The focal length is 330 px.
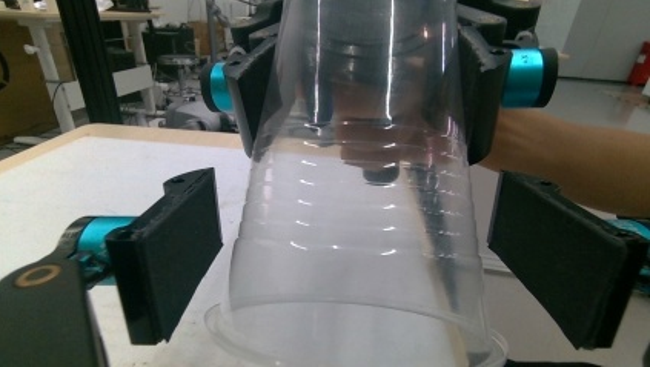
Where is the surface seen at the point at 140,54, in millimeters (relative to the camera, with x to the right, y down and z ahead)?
(-1393, -976, 2497)

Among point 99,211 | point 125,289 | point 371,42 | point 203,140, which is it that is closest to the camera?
point 125,289

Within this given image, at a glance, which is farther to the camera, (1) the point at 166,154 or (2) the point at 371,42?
(1) the point at 166,154

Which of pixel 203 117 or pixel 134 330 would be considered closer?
pixel 134 330

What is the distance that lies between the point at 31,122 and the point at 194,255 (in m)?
2.738

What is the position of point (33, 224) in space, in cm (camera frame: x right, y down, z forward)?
(-28.9, 4.1, 32.7)

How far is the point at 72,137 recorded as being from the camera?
1.794 feet

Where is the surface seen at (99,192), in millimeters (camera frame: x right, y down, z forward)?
(-265, 11, 388)

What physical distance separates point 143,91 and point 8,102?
0.850 meters

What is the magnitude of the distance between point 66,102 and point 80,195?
1.927 metres

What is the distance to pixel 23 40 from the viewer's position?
1.987 metres

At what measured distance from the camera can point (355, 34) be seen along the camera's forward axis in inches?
3.48

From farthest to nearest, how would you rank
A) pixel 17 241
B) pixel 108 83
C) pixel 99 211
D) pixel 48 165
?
pixel 108 83 → pixel 48 165 → pixel 99 211 → pixel 17 241

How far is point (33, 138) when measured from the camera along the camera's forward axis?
198.0 cm

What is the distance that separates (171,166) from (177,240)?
0.426m

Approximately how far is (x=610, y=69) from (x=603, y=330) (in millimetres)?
5350

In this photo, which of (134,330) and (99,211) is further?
(99,211)

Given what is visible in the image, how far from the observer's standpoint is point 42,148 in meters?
0.492

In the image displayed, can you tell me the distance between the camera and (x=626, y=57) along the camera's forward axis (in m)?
3.892

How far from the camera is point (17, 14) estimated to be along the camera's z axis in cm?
166.8

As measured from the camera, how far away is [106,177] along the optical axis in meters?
0.422

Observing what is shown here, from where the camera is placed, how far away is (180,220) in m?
0.076

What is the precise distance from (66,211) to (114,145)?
0.194m
